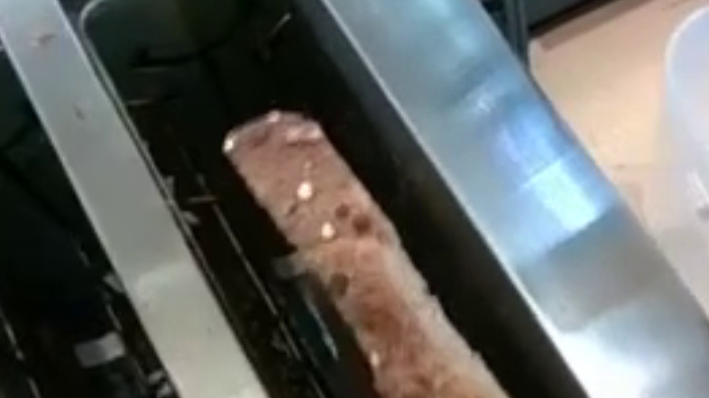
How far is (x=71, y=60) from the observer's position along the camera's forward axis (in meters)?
0.14

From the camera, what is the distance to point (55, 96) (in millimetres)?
140

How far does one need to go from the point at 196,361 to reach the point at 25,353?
0.08m

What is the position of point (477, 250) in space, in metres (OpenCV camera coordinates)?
(0.017, 0.007, 0.122)

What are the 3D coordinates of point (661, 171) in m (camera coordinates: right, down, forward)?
(0.108, -0.010, 0.303)

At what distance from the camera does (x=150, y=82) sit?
0.18 metres

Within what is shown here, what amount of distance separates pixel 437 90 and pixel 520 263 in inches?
1.24

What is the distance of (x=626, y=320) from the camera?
0.12 metres

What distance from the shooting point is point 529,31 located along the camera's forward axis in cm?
35.3

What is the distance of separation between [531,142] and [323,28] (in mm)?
38

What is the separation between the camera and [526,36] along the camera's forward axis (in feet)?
1.09

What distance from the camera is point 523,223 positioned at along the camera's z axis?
123 mm

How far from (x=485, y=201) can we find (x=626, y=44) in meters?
0.25

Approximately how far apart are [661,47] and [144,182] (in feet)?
0.88

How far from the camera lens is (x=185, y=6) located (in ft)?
0.56

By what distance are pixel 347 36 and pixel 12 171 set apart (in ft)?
0.28

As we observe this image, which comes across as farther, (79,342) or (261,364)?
(79,342)

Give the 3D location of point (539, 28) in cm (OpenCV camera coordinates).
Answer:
(7.5, -6.8, 35.4)

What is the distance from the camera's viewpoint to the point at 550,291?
11.7 cm

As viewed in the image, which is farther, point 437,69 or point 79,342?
point 79,342
